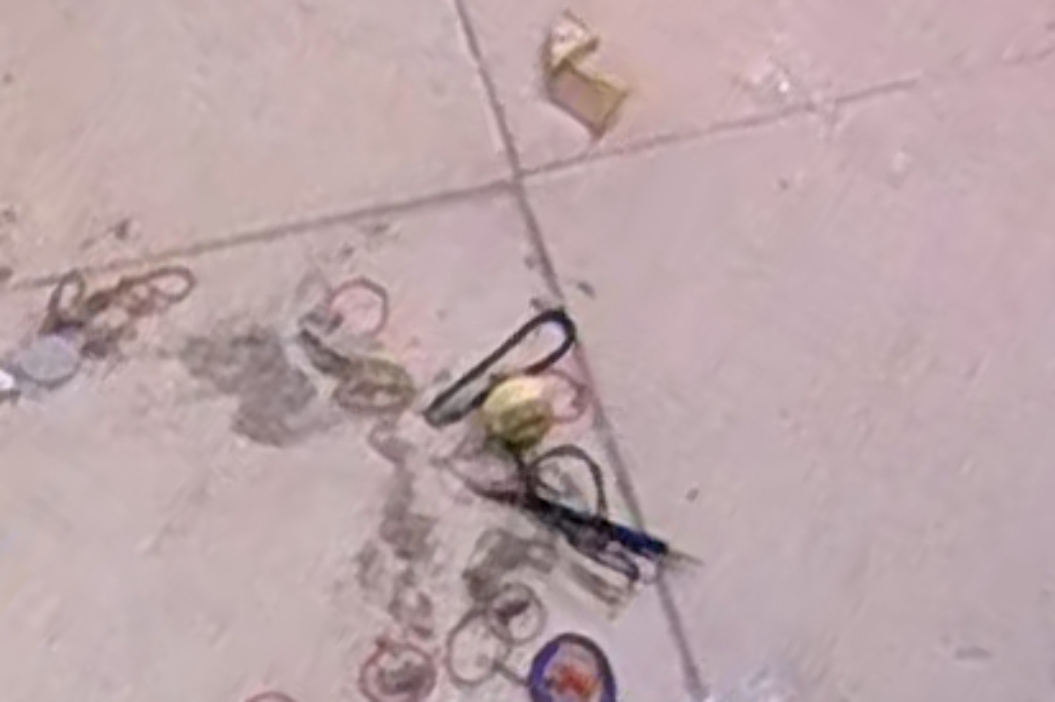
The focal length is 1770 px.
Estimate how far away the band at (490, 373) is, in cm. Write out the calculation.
Edge pixels: (430, 425), (568, 311)
Physical size ≈ 8.3 cm
Size in the image = √((568 − 430)² + (425 − 311)²) = 179 px
Distance = focal length × physical size / size in the image = 1770 × 8.3 / 179 = 82.1 cm
